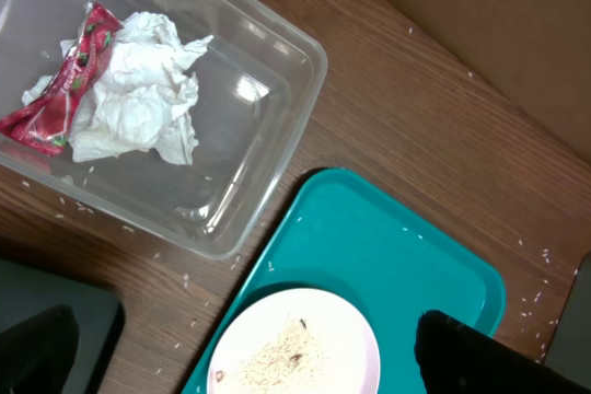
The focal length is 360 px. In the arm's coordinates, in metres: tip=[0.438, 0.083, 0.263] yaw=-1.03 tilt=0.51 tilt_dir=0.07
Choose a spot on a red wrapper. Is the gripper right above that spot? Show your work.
Red wrapper: at (36, 126)
Going straight down, the gripper lands at: (188, 240)
Error right in the image ≈ -0.121 m
Error up in the image ≈ 0.090 m
Image right, in the arm's axes = (cos(yaw), sin(yaw)) = (cos(-1.03), sin(-1.03)) = (0.515, -0.857)
Image up, in the arm's axes = (-sin(yaw), cos(yaw)) = (0.857, 0.515)
Move = error right × image right + error up × image up = -0.121 × (0.515, -0.857) + 0.090 × (0.857, 0.515) = (0.015, 0.150) m
New position = tip + move = (0.438, 0.083) + (0.015, 0.150) = (0.453, 0.233) m
Distance to move = √(0.015² + 0.150²) = 0.151 m
Lined up (within 0.02 m)? 0.151 ≥ 0.02, so no
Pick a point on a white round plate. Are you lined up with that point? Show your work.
White round plate: at (333, 317)
Going straight down, the gripper lands at: (188, 240)
Error right in the image ≈ 0.161 m
Error up in the image ≈ -0.097 m
Image right, in the arm's axes = (cos(yaw), sin(yaw)) = (cos(-1.03), sin(-1.03)) = (0.515, -0.857)
Image up, in the arm's axes = (-sin(yaw), cos(yaw)) = (0.857, 0.515)
Move = error right × image right + error up × image up = 0.161 × (0.515, -0.857) + (-0.097) × (0.857, 0.515) = (0.000, -0.188) m
New position = tip + move = (0.438, 0.083) + (0.000, -0.188) = (0.438, -0.105) m
Distance to move = √(0.000² + (-0.188)²) = 0.188 m
Lined up (within 0.02 m)? 0.188 ≥ 0.02, so no
